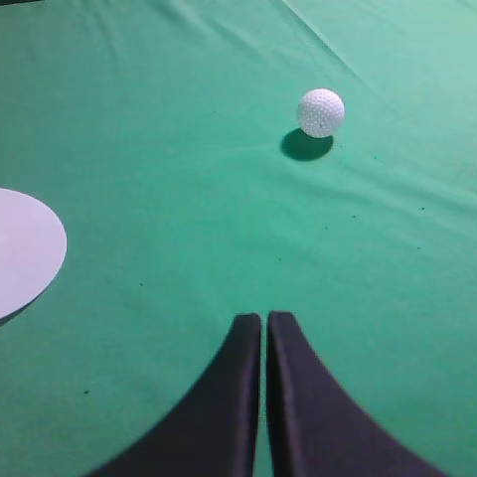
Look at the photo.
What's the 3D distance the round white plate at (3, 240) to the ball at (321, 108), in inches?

10

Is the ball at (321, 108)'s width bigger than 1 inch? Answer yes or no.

Yes

